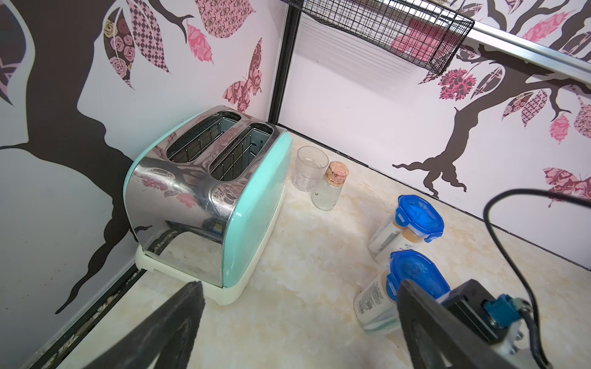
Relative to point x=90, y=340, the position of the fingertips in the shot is higher.
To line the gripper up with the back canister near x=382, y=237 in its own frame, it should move 179 mm to the right and 217 mm down.
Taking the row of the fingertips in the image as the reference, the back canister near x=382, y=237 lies above it.
